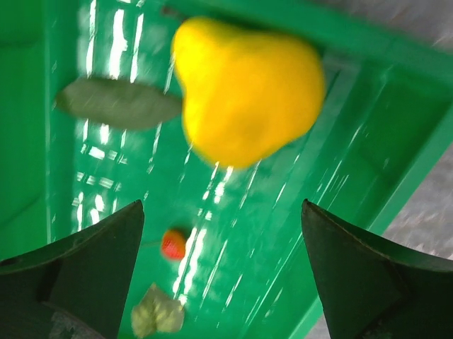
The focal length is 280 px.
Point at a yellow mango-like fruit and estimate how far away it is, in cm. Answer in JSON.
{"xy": [252, 84], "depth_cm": 12.3}
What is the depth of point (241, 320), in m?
0.294
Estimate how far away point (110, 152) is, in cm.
21.6
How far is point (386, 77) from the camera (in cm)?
17.2
